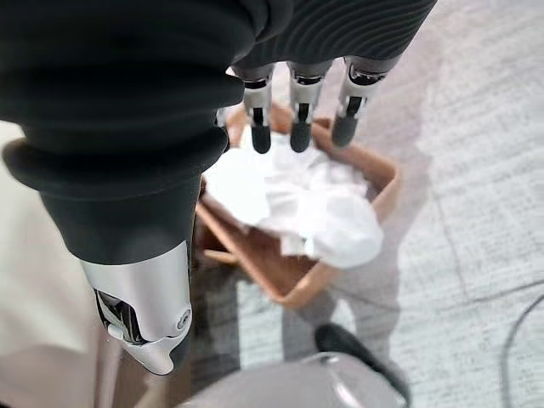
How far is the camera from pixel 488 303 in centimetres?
50.3

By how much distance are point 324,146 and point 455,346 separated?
0.437 m

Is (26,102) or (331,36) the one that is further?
(331,36)

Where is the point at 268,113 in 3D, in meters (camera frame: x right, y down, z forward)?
(0.004, -0.061, 0.160)

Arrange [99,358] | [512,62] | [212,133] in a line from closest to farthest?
[212,133], [99,358], [512,62]

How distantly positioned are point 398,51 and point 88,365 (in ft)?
1.614

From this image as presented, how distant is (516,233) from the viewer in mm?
534

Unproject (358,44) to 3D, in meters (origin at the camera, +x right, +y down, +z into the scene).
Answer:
(0.036, -0.064, 0.102)

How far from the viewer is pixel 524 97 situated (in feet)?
2.102

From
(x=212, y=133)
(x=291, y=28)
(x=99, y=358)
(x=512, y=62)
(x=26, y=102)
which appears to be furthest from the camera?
(x=512, y=62)

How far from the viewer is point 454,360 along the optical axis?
486 millimetres

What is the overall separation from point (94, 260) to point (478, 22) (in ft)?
3.688

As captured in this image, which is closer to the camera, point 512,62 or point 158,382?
point 158,382

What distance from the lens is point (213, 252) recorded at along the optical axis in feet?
1.917

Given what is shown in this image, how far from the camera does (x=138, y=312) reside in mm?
75

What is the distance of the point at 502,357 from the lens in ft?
1.533

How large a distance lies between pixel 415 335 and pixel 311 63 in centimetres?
56.8

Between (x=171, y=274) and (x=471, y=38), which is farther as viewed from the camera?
(x=471, y=38)

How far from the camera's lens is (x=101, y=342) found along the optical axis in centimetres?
40.9

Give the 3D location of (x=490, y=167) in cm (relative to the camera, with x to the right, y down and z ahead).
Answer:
(50.5, -10.7, 60.1)

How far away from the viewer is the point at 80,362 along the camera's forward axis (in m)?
0.377

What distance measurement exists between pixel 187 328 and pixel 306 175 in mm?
414
